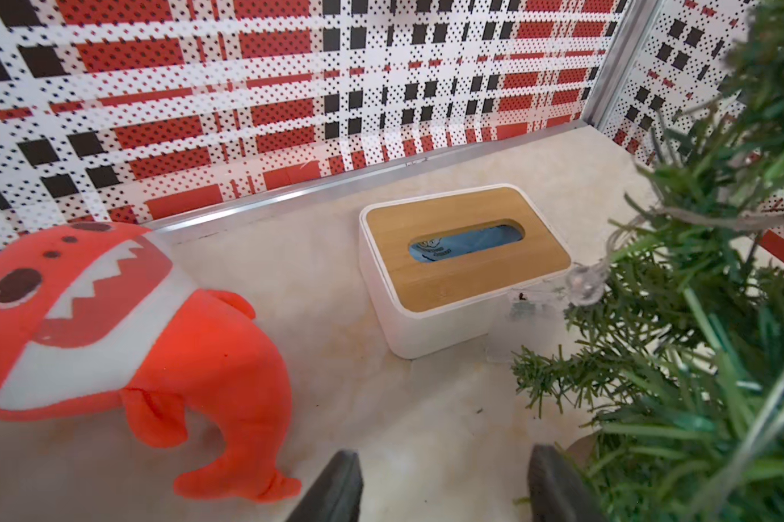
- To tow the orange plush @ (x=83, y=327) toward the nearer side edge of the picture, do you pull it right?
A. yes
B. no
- B
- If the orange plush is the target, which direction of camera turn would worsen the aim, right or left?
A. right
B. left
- A
